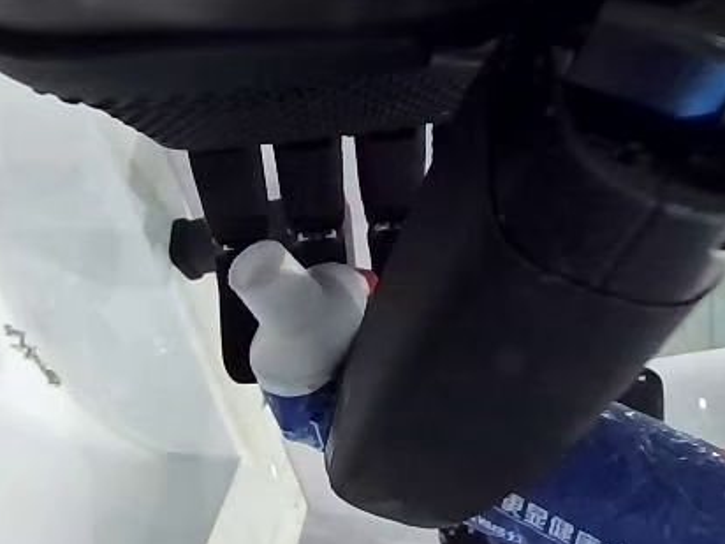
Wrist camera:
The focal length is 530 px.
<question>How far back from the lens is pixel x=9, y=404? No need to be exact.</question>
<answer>44 cm</answer>
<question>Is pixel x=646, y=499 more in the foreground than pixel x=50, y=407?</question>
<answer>yes</answer>
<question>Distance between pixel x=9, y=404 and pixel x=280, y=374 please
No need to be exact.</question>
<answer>44 cm</answer>
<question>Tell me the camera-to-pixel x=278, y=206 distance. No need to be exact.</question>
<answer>14 cm</answer>
